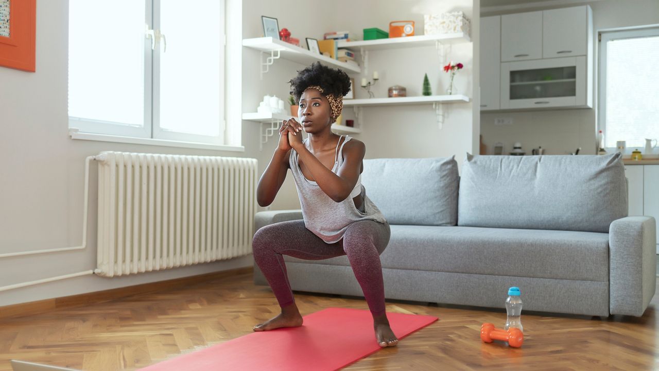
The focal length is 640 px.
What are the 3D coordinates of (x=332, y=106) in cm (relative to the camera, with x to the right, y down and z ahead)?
(1, -31, 251)

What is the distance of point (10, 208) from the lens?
2916mm

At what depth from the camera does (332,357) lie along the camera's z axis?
2.21 metres

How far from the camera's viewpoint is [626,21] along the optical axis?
6195 mm

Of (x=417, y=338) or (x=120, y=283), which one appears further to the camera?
(x=120, y=283)

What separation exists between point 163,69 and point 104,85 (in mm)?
490

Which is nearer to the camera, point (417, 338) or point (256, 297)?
point (417, 338)

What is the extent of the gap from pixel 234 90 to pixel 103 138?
47.7 inches

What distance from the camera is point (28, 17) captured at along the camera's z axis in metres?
2.97

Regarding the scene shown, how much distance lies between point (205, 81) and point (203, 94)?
0.09 m

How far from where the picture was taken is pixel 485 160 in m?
3.67

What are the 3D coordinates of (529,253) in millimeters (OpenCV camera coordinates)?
(930, 315, 2955)

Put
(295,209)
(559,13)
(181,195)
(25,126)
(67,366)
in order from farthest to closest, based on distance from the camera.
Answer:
(559,13) > (295,209) > (181,195) > (25,126) > (67,366)

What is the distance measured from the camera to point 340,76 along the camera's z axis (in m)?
2.54

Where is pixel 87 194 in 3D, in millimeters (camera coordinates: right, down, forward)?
(-1230, 43, 3232)

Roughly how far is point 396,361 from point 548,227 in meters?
1.54

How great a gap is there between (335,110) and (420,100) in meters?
2.62

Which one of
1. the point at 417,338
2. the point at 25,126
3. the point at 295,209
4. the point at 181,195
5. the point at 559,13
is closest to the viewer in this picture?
the point at 417,338

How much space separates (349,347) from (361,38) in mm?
3638

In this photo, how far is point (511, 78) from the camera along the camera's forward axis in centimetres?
639

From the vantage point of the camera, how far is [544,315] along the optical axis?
3020 millimetres

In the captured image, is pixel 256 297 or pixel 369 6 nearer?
pixel 256 297

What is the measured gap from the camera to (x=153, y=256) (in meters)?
3.55
